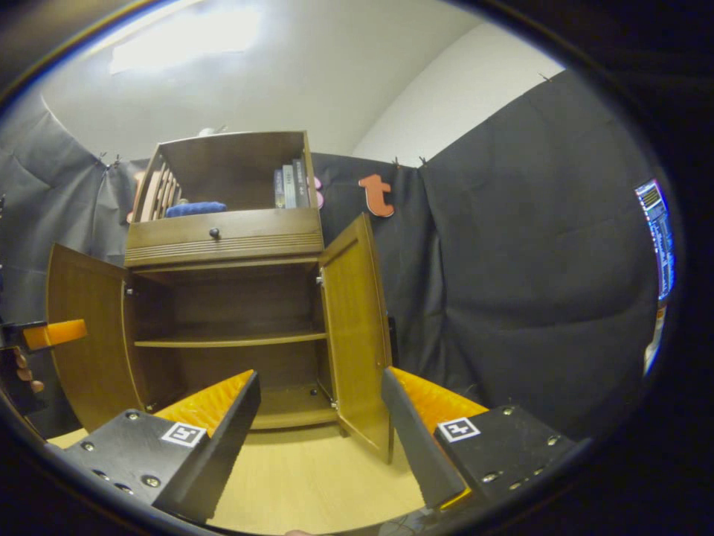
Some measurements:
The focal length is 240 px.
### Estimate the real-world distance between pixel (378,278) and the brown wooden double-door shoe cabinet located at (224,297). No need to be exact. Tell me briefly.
Around 0.68 m.

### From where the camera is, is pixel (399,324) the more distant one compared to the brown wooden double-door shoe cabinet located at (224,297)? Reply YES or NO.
YES

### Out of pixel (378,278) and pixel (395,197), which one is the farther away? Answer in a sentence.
Pixel (395,197) is deeper.

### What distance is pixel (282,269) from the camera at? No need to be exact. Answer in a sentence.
It's roughly 0.67 m from the lens.

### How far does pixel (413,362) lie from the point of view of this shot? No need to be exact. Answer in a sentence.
Its depth is about 1.06 m.

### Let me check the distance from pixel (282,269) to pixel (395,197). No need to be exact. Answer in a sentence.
That's roughly 0.91 m.

